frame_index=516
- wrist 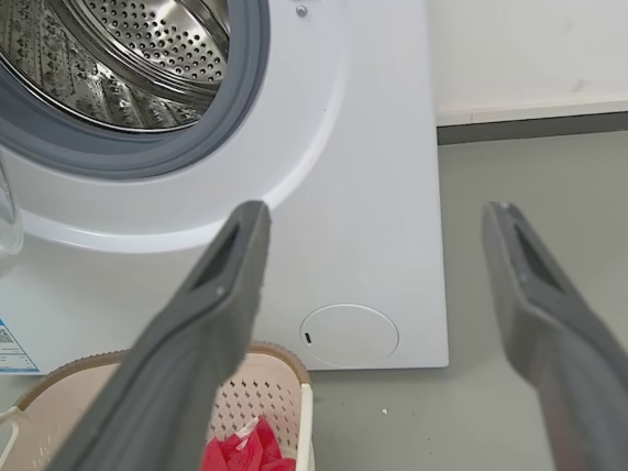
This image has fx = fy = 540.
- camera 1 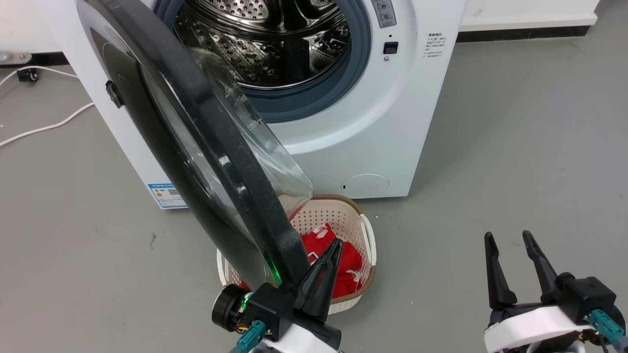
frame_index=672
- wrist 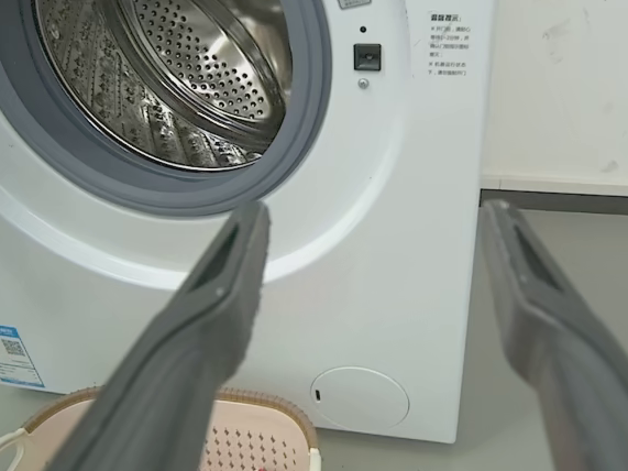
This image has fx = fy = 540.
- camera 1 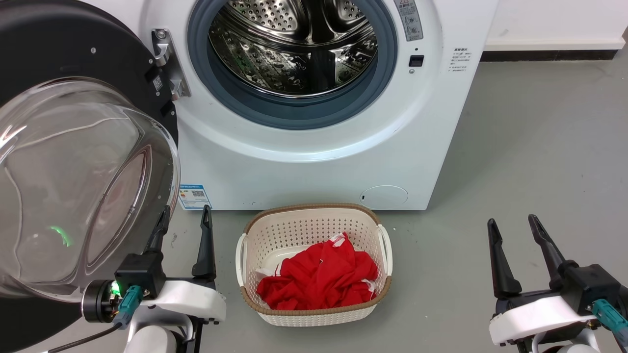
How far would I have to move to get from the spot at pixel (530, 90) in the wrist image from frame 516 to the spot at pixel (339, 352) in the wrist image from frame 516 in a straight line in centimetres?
about 68.0 cm
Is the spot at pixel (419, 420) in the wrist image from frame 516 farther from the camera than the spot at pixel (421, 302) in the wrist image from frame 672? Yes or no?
yes
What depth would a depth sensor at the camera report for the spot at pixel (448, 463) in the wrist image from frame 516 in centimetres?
about 59.9 cm
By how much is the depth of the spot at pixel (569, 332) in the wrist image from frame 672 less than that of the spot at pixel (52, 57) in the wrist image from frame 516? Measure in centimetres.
71.6 cm
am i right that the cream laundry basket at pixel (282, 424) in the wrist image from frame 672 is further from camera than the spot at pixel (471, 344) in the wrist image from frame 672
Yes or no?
no
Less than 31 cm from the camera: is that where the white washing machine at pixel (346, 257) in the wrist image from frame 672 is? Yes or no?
no
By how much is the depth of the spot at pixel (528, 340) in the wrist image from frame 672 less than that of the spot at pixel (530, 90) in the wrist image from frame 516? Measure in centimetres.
93.4 cm
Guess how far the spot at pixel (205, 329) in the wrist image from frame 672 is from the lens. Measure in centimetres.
about 8.6 cm
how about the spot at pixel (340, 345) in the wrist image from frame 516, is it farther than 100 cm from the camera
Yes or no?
no
